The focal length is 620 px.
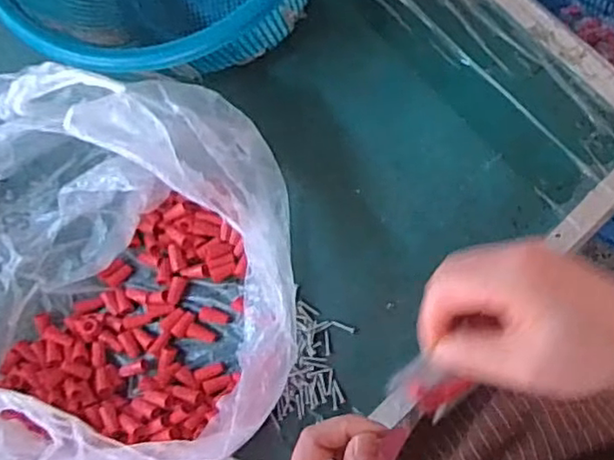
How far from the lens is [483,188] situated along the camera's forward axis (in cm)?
50.0

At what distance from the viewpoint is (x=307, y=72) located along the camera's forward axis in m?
0.56

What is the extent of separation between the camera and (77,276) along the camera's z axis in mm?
559

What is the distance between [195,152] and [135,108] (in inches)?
2.26

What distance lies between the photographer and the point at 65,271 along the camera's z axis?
555 millimetres

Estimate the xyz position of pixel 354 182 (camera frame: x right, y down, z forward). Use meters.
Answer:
(0.043, -0.039, 0.530)

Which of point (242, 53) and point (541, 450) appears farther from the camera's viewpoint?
point (242, 53)

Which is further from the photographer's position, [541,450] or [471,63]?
[471,63]

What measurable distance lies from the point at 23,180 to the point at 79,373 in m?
0.18

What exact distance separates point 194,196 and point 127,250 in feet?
0.40

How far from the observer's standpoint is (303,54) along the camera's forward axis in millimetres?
565

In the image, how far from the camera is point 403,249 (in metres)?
0.51

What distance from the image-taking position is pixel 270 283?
0.46 metres

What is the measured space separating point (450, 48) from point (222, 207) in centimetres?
23.4

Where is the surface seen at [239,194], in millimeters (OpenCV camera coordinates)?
(-46, -25, 488)

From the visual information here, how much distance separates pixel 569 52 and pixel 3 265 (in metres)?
0.48

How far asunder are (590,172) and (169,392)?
384mm

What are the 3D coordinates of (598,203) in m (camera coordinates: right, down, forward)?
(0.236, -0.022, 0.472)

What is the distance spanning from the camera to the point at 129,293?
1.858 feet

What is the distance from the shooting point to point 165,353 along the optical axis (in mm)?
539
